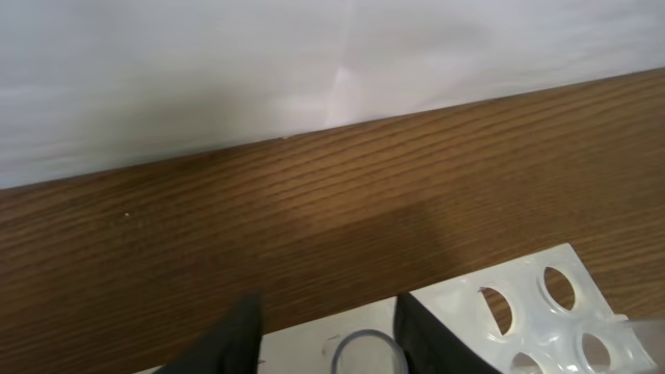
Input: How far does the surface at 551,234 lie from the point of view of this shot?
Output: The surface at 551,234 sits about 24.8 cm away.
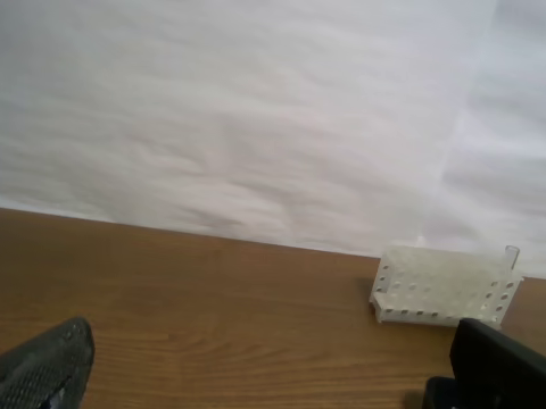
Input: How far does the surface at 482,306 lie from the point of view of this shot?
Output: The surface at 482,306 sits about 50.8 cm away.
